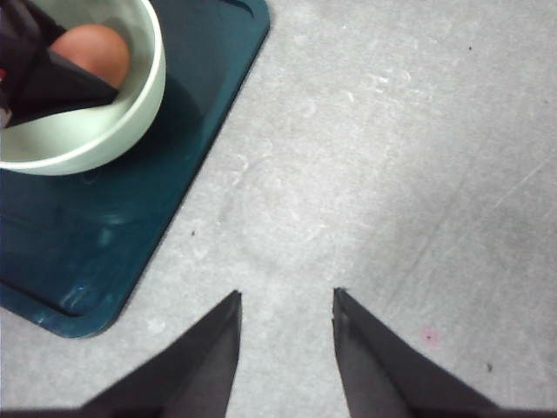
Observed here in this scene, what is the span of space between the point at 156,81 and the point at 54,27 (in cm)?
9.5

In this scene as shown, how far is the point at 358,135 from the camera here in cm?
27.1

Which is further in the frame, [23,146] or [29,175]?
[29,175]

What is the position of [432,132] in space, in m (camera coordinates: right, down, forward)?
(0.100, -0.051, 0.271)

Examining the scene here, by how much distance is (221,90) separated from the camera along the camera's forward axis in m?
0.275

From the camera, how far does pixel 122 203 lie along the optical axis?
0.258 metres

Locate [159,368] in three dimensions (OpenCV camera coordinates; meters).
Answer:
(-0.025, 0.032, 0.079)

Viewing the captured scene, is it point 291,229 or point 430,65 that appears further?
point 430,65

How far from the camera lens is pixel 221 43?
0.289 m

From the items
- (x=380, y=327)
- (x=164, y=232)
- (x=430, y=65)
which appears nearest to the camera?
(x=380, y=327)

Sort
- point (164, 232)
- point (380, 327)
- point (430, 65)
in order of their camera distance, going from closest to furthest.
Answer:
1. point (380, 327)
2. point (164, 232)
3. point (430, 65)

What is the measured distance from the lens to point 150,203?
0.844ft

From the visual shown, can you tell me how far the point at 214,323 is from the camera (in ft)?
0.328

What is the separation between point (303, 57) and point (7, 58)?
18.2 cm

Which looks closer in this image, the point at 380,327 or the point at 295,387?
the point at 380,327

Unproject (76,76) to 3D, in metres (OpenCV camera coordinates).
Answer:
(-0.115, -0.072, 0.216)

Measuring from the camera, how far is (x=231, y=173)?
26.5 centimetres

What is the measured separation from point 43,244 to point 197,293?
0.342 feet

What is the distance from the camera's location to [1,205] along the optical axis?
25.9 centimetres

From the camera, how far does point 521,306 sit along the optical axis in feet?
0.784

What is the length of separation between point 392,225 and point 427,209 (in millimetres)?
26

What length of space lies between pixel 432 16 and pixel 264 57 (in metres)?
0.130

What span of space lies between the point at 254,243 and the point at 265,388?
0.281 ft
